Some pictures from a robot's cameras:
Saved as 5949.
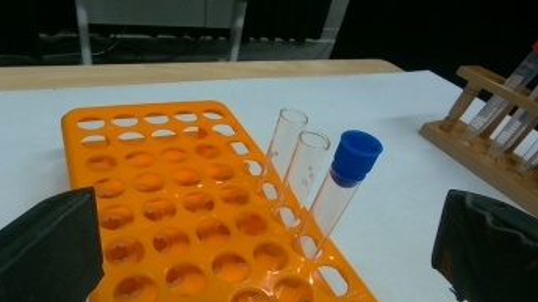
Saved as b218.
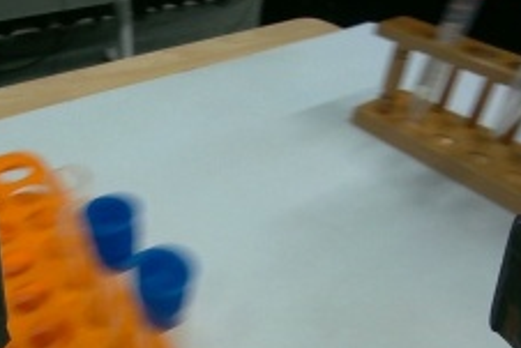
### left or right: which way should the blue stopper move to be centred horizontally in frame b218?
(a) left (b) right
b

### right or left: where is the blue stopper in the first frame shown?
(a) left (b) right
b

